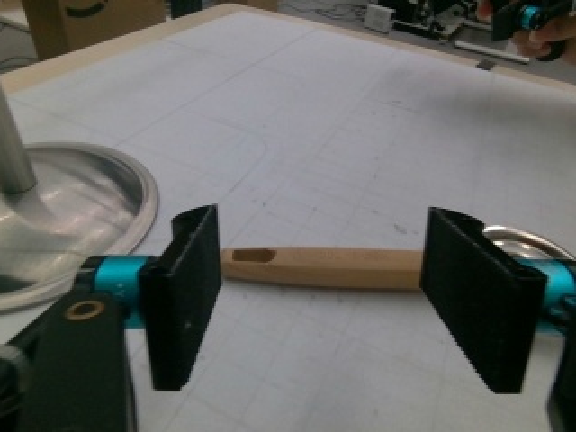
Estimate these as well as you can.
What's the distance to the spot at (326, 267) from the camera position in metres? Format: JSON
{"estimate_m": 0.200}
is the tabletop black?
No, it's whitish.
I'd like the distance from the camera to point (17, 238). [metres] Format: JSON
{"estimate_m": 0.208}
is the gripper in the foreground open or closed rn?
It's open.
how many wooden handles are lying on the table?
There is one wooden handle on the table.
